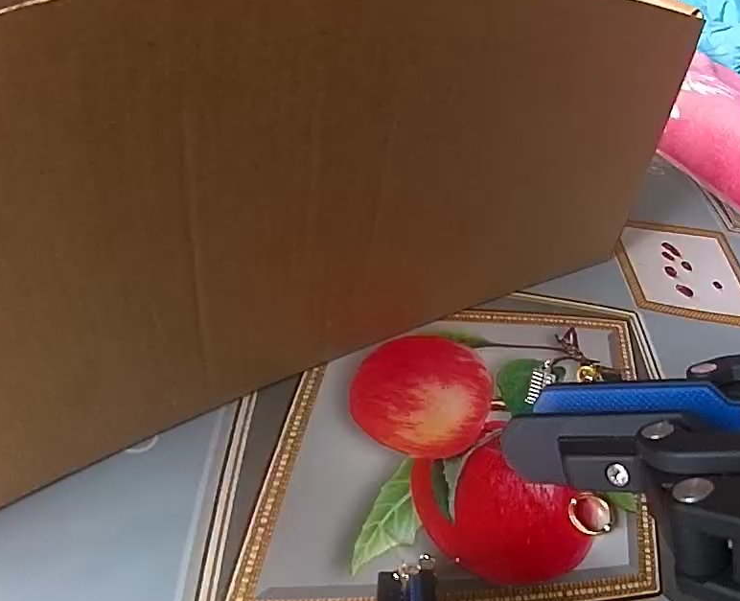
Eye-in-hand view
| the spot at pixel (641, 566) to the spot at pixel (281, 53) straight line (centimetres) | 14.2 |
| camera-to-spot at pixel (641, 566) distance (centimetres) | 12.7 |
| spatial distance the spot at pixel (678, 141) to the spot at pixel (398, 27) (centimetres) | 36.0 |
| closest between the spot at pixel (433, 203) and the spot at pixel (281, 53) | spot at pixel (281, 53) |
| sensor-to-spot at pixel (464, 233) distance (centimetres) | 16.8 |
